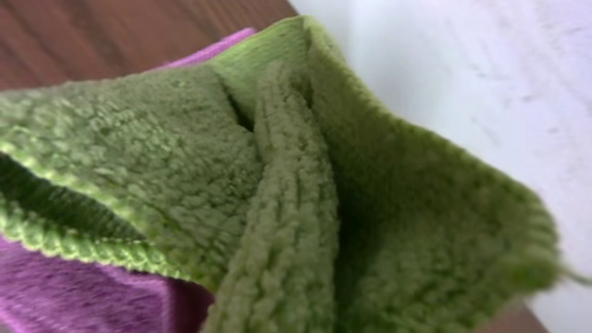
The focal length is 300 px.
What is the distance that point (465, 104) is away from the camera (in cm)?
22.0

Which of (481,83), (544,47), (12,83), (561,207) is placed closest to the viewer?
(12,83)

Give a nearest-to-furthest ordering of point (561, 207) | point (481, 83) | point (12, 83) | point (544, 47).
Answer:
1. point (12, 83)
2. point (544, 47)
3. point (481, 83)
4. point (561, 207)

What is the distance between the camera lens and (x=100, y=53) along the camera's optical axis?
6.06 inches

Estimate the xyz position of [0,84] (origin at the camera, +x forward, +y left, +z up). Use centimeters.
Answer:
(13.5, 13.5, 3.7)

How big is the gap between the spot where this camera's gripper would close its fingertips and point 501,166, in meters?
0.218

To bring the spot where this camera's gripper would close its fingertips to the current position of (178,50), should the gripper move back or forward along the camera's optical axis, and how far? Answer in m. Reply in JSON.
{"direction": "forward", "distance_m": 0.078}

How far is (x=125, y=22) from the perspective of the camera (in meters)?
0.162

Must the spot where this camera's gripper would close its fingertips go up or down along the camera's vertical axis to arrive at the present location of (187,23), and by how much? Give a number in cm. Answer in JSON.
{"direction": "up", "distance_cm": 11.9}

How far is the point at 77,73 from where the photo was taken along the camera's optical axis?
0.149m

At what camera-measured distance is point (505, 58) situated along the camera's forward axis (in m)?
0.188

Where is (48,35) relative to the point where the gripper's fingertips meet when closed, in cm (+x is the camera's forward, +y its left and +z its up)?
(5.0, 12.1, 9.8)

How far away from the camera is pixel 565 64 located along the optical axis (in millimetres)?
172

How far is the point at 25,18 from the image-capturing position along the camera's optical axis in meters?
0.142

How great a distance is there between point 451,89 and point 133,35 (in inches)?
8.30

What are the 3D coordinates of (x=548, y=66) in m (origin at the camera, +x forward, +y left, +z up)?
(0.178, -0.150, 0.060)

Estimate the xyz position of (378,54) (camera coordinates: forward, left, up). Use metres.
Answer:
(0.233, -0.063, 0.088)

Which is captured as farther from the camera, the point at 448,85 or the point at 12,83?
the point at 448,85

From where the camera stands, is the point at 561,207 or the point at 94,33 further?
the point at 561,207

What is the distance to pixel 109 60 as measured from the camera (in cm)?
15.6

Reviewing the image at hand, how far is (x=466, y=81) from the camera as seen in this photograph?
0.210 m

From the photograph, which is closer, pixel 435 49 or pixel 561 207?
pixel 435 49

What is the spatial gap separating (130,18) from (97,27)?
18 millimetres

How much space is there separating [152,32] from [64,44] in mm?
42

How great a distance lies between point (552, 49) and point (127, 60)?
239 mm

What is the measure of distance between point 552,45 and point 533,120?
51 millimetres

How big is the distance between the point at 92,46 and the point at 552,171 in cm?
30.5
